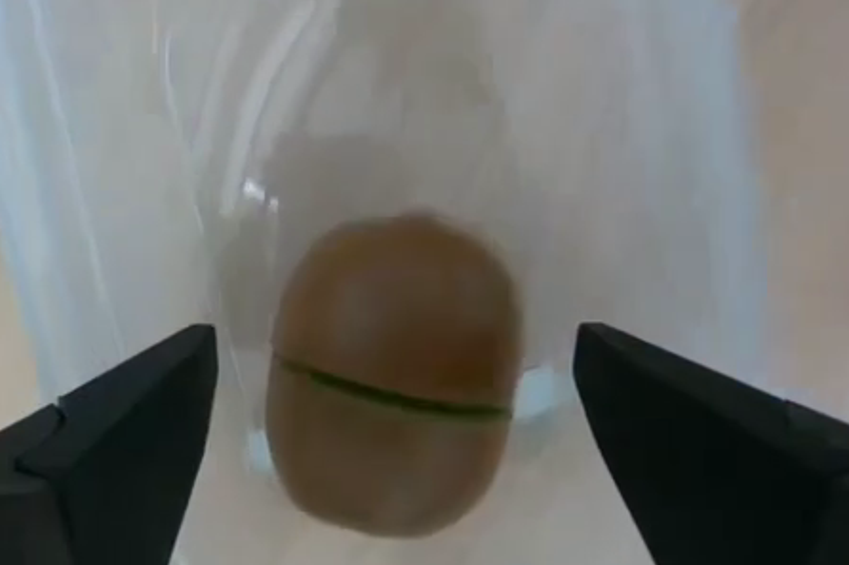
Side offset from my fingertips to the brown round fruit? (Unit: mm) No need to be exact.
Probably 3 mm left.

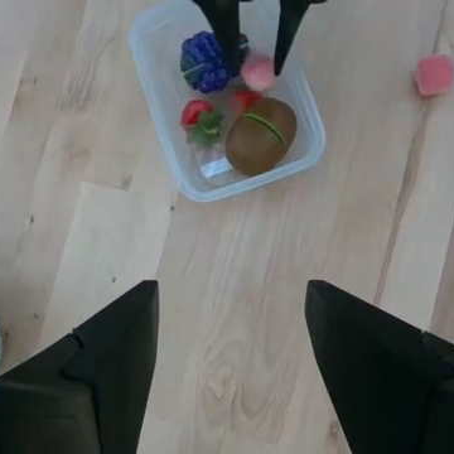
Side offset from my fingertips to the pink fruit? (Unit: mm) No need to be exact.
Probably 40 mm right.

